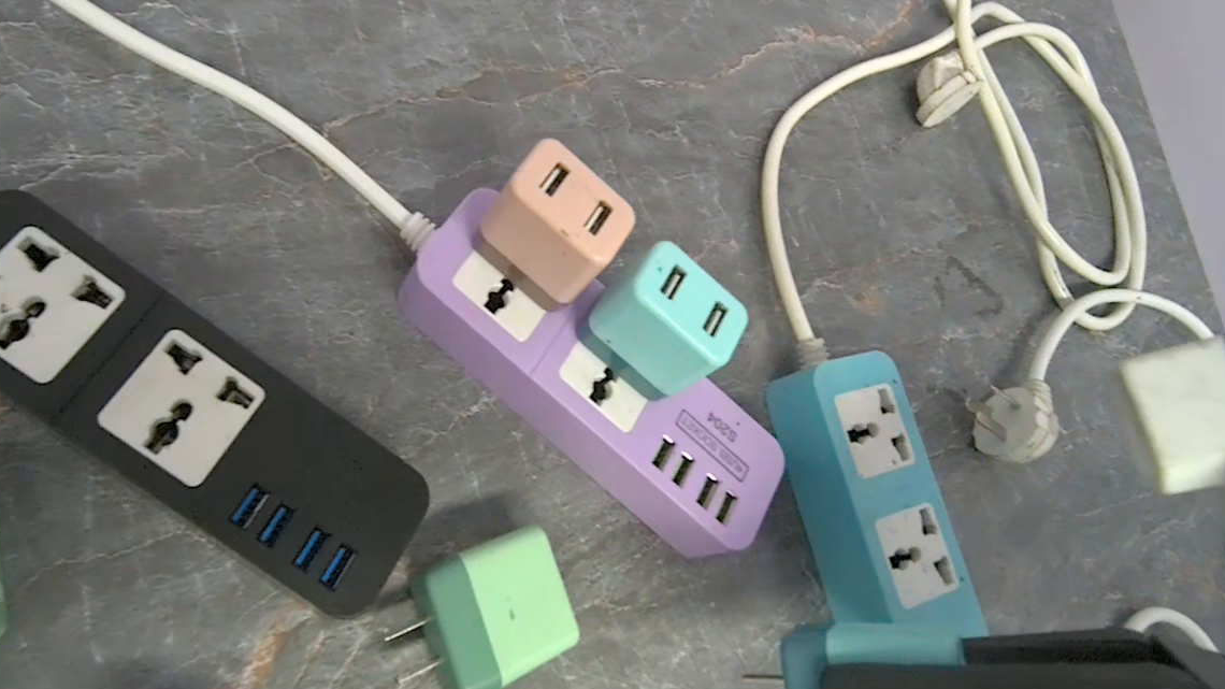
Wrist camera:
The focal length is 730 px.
Working up from the photo's lower edge, would the seated teal plug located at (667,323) be met later than the socket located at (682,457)?
A. no
B. yes
B. yes
Reading the picture as a north-up map, is the seated teal plug further north than the socket?
A. no
B. yes
B. yes
